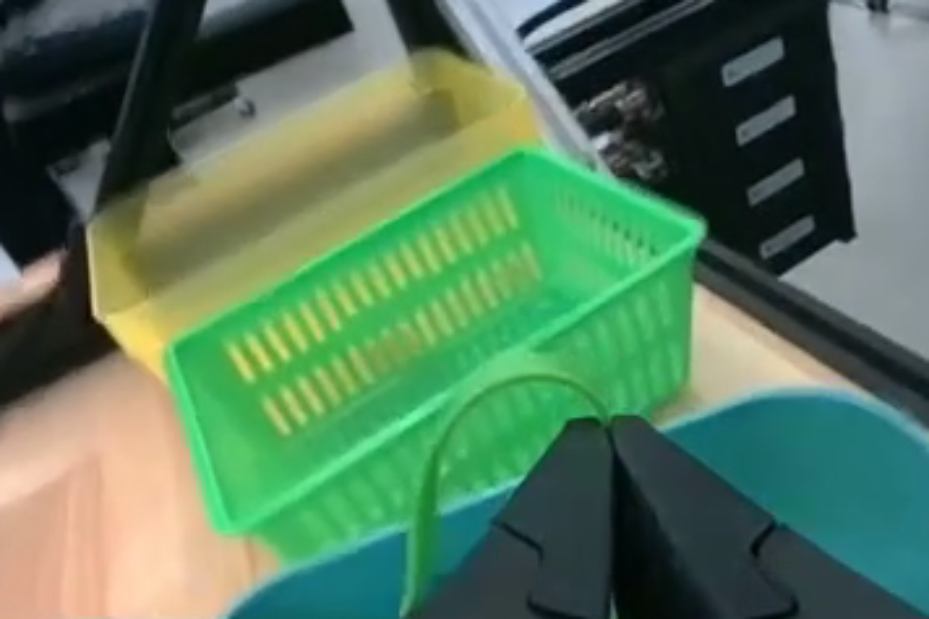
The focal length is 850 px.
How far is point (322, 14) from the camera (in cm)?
73.9
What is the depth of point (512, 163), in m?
0.319
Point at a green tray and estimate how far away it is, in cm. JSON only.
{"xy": [528, 270], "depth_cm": 33.3}
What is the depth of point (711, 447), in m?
0.176
